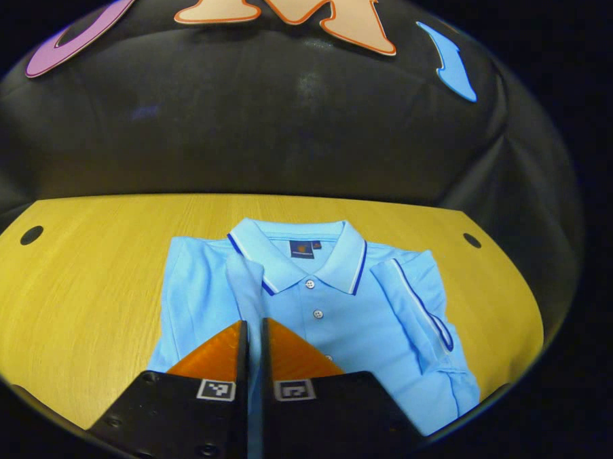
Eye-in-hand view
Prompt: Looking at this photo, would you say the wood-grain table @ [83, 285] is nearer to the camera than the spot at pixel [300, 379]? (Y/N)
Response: N

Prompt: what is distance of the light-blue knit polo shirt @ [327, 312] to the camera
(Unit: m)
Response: Looks like 0.182 meters.

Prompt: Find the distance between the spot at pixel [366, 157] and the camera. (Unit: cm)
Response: The camera is 32.9 centimeters from the spot at pixel [366, 157].

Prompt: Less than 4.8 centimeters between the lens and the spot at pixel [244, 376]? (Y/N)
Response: N

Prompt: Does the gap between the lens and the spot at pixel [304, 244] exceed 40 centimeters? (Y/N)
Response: N

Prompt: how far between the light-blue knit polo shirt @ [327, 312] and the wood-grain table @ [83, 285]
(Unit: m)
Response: About 0.251 meters.

